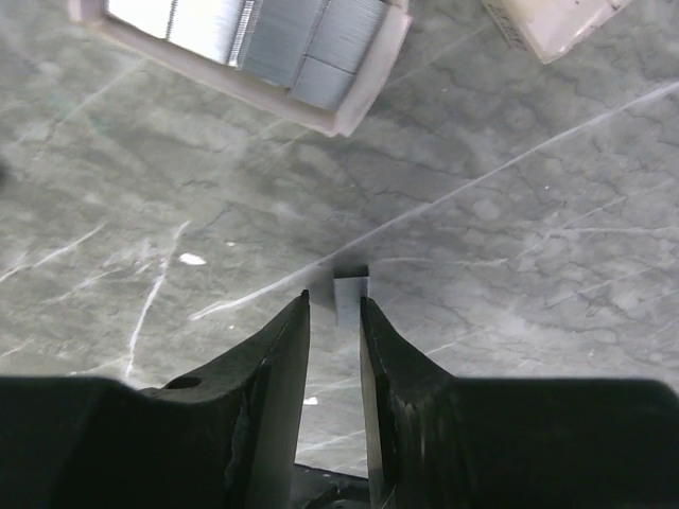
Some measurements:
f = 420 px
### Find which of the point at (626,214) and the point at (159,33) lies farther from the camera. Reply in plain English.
The point at (626,214), it's more distant.

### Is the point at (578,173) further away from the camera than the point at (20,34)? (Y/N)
Y

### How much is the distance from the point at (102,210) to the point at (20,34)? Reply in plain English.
My estimate is 4.9 cm.

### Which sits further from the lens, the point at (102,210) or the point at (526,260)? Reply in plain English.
The point at (526,260) is the farther one.

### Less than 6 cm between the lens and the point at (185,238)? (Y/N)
N

